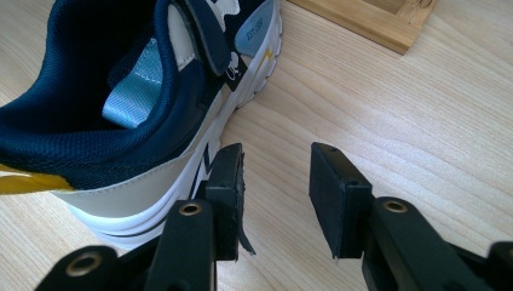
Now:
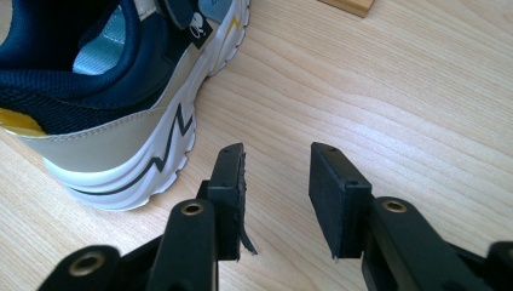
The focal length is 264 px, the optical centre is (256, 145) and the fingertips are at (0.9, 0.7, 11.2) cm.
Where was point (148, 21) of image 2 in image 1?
[186, 70]
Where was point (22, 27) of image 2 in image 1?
[54, 66]
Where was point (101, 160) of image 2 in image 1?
[127, 208]
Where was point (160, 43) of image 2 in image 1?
[196, 90]
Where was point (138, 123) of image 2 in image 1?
[167, 171]
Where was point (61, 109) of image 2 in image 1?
[92, 170]
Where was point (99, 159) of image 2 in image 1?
[126, 207]
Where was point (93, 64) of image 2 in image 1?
[125, 108]
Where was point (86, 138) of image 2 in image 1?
[114, 192]
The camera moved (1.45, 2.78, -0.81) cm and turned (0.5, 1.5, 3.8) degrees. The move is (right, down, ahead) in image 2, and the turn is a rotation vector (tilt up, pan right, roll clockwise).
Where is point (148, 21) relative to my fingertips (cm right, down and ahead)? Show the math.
Same point in image 1: (186, 70)
Lens distortion: small
Without the rotation = (186, 70) rotated by (-0.5, -1.5, -3.8) degrees = (174, 77)
Shift in y = 77 - 21 = 56 px
Pixels from centre = 77 - 145 = -68 px
Depth = (focal length · move down - pixels from centre · move ahead) / shift = (264 · 2.78 - (-68) · (-0.81)) / 56 = (733.92 - 55.08) / 56 = 678.84 / 56 = 12.1 cm
Right of the camera = (x - centre x) · depth / focal length = (148 - 256) · 12.1 / 264 = -5.0 cm
Down from the camera = (y - centre y) · depth / focal length = (21 - 145) · 12.1 / 264 = -5.7 cm
From the fingertips = (right, down, depth) - fingertips = (-5.0, -5.7, 12.1) - (0.9, 0.7, 11.2) = (-5.9, -6.4, 0.9) cm
Between the fingers? no
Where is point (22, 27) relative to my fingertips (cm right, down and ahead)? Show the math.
Same point in image 1: (54, 66)
Lens distortion: small
Without the rotation = (54, 66) rotated by (-0.5, -1.5, -3.8) degrees = (38, 81)
Shift in y = 81 - 27 = 54 px
Pixels from centre = 81 - 145 = -64 px
Depth = (focal length · move down - pixels from centre · move ahead) / shift = (264 · 2.78 - (-64) · (-0.81)) / 54 = (733.92 - 51.84) / 54 = 682.08 / 54 = 12.6 cm
Right of the camera = (x - centre x) · depth / focal length = (22 - 256) · 12.6 / 264 = -11.2 cm
Down from the camera = (y - centre y) · depth / focal length = (27 - 145) · 12.6 / 264 = -5.6 cm
From the fingertips = (right, down, depth) - fingertips = (-11.2, -5.6, 12.6) - (0.9, 0.7, 11.2) = (-12.1, -6.3, 1.4) cm
Between the fingers? no
